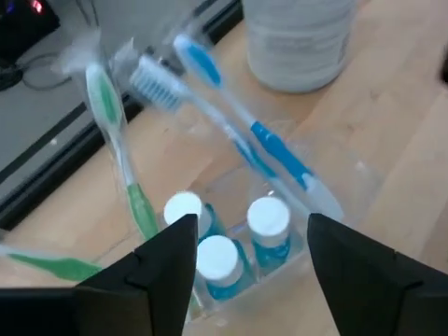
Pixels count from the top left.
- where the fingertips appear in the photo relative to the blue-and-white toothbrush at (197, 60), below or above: below
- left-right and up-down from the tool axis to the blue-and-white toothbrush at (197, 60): left by 2.3 cm, then up by 5.6 cm
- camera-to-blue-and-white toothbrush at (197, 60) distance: 14.7 cm
